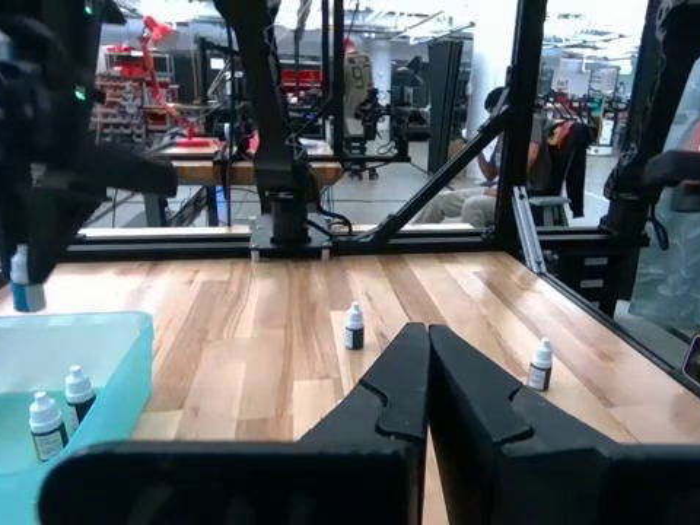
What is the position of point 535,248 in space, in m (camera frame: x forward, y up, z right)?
(0.732, 0.022, 0.297)

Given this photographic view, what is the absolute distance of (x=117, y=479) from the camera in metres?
0.035

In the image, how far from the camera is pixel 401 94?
11.392ft

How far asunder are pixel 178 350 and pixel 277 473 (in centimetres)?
49.7

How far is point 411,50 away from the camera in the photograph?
11.704 feet

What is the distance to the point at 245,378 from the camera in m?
0.447

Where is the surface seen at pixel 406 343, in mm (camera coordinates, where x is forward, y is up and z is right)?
(92, -16, 11)

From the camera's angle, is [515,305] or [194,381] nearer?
[194,381]

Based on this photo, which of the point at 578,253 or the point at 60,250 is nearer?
the point at 60,250

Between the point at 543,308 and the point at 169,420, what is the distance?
1.436 feet

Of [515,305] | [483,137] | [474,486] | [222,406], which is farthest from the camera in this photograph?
[483,137]

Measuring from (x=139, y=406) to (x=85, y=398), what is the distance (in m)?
0.038

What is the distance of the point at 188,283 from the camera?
667 millimetres

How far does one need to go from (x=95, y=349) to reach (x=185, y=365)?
8.3 centimetres

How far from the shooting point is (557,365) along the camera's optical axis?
17.77 inches

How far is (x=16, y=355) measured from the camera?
418 millimetres

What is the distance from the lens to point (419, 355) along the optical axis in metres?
0.085

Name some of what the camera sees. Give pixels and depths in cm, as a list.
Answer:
- white cap (19, 277): 34.9 cm
